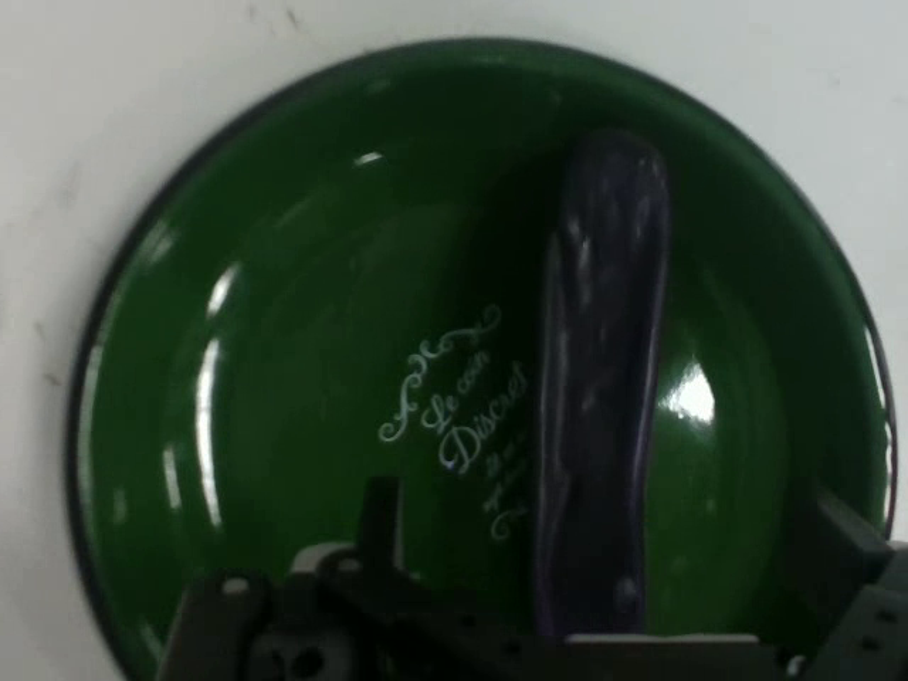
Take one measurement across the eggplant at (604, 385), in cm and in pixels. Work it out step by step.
True size ≈ 3.1 cm
Endpoints: (540, 381), (656, 389)
Size in pixels = sqrt((656 - 540)^2 + (389 - 381)^2) = 116 px
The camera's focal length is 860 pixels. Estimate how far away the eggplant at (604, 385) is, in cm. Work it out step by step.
Depth = focal length * true size / size in pixels = 860 * 3.1 / 116 = 23.0 cm
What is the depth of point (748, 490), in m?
0.257
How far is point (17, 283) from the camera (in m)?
0.253
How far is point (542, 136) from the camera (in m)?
0.265
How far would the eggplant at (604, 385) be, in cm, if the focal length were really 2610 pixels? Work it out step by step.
Depth = focal length * true size / size in pixels = 2610 * 3.1 / 116 = 69.8 cm
